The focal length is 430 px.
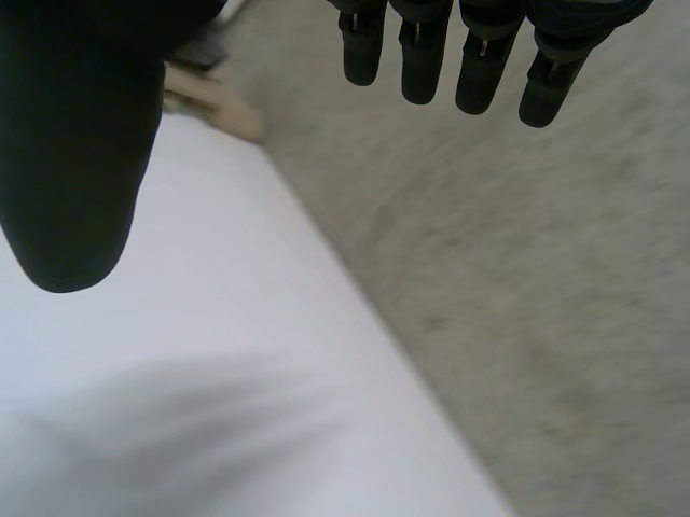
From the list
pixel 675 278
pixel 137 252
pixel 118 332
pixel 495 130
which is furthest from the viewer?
pixel 495 130

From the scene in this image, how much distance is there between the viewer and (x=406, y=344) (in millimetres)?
637

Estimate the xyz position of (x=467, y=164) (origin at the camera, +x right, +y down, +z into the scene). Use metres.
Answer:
(0.189, -0.137, 0.638)

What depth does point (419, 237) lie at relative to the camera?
0.65m

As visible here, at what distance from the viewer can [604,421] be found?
1.688 feet

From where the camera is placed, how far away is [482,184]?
62.4 cm

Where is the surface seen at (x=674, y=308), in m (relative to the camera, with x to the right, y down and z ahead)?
(0.397, 0.064, 0.501)

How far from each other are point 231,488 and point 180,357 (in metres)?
0.10

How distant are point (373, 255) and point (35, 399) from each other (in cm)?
52.3

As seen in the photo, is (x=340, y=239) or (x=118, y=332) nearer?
(x=118, y=332)

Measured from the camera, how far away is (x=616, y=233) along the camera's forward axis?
53.9cm

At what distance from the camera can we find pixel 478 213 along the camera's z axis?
24.42 inches

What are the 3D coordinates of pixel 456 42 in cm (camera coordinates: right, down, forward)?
(18.4, -33.9, 67.4)

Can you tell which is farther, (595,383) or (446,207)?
(446,207)

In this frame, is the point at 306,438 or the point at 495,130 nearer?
the point at 306,438

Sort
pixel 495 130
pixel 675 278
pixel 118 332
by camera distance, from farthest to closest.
1. pixel 495 130
2. pixel 675 278
3. pixel 118 332

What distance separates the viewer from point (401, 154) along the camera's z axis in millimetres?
688

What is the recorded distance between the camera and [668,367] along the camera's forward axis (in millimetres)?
495

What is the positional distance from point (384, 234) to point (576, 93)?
335 mm

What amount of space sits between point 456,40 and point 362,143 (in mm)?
219

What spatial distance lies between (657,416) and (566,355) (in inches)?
4.40

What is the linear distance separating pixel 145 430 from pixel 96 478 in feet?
0.13

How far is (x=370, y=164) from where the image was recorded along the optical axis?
710 millimetres
